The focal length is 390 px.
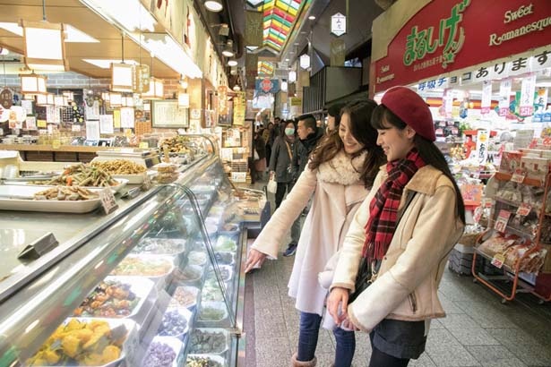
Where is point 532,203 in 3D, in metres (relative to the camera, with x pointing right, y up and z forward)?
(2.74, -0.21, 4.18)

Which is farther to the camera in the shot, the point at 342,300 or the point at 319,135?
the point at 319,135

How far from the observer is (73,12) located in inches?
194

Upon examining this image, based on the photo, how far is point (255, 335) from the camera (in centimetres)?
344

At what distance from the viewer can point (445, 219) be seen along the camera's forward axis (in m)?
1.59

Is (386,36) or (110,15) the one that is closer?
(110,15)

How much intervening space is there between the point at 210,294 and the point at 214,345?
1.32ft

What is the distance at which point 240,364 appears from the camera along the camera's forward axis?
7.95 feet

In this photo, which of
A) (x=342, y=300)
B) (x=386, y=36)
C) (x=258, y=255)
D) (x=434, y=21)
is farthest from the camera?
(x=386, y=36)

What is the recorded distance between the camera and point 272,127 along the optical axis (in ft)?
50.2

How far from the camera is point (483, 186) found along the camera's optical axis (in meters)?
6.77

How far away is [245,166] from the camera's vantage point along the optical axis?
404 inches

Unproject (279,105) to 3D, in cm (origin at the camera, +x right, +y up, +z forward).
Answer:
(32, 698, 3494)

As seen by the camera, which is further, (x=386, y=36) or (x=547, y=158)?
(x=386, y=36)

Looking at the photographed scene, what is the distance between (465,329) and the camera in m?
3.69

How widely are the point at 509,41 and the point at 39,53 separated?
4.58 meters

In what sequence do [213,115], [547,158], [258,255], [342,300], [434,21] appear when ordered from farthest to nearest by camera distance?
[213,115], [434,21], [547,158], [258,255], [342,300]

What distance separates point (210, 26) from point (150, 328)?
9.36 m

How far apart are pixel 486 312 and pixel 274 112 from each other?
111 feet

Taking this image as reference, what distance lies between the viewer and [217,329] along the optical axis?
265 cm

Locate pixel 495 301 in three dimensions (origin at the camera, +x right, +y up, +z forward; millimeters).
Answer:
(2446, -1313, 4371)

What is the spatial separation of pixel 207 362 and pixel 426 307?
140 centimetres

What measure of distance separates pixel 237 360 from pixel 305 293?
58cm
